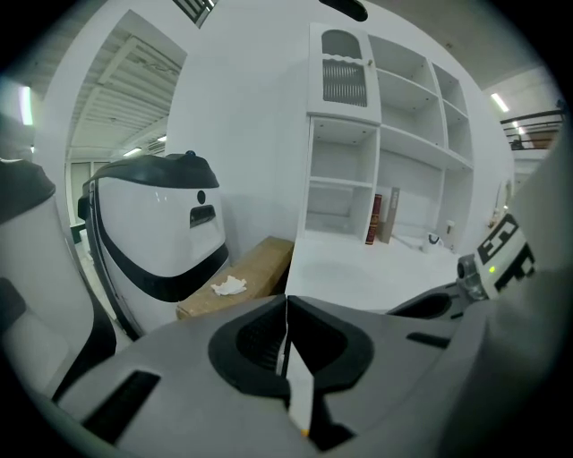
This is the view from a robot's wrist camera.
**Question:** Can you measure the spot at (392, 123) to the spot at (218, 220) in m? Roughly is fine. Reply in plain English.
**Answer:** Best guess: 1.13 metres.

**Question:** Distance of the spot at (249, 225) from the lens in m? Roughly is fine. Reply in plain English.
**Answer:** The camera is 0.88 metres from the spot at (249, 225).

**Question:** Which has more distance from the camera: the spot at (200, 155) or the spot at (218, 220)? Reply in plain English.
**Answer:** The more distant is the spot at (200, 155).

**Question:** How far back from the lens is the spot at (222, 169) in m? Roughly is fine. Reply in plain English.
**Answer:** Close to 0.81 metres.

**Question:** Tell me how far into the scene the spot at (223, 169) sits, measured from the camera. [m] Roughly is fine. Reply in plain English.
**Answer:** Roughly 0.81 metres.

**Question:** how far between the spot at (249, 225) and the spot at (223, 169)
[m] Roughly is fine. Reply in plain English.
**Answer:** roughly 0.42 metres

**Question:** Give me the direct distance from the spot at (200, 155) to the spot at (263, 120). [m] Roughly is fine. Reply in plain English.
**Answer:** Around 0.50 metres.

**Question:** How far is the spot at (392, 123) from me, looking through this camera in m? Roughly is fine. Reply in plain English.
**Answer:** Roughly 0.55 metres.

